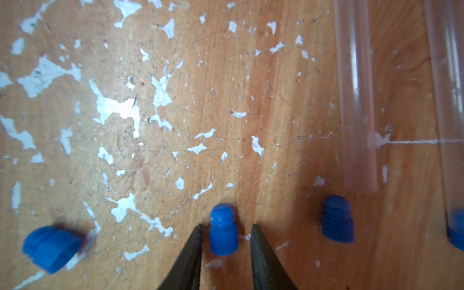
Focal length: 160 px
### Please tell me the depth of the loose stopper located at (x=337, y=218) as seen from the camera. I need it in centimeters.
9.1 cm

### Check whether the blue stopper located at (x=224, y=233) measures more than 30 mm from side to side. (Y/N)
N

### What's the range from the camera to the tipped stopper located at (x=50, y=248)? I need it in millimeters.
82 mm

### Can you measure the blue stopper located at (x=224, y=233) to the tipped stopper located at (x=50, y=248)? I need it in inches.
3.5 in

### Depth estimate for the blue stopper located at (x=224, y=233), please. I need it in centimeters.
8.8 cm

